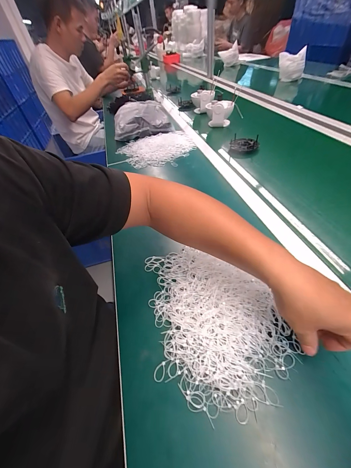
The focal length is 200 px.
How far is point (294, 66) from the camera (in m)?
1.271
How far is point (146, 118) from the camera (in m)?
0.906
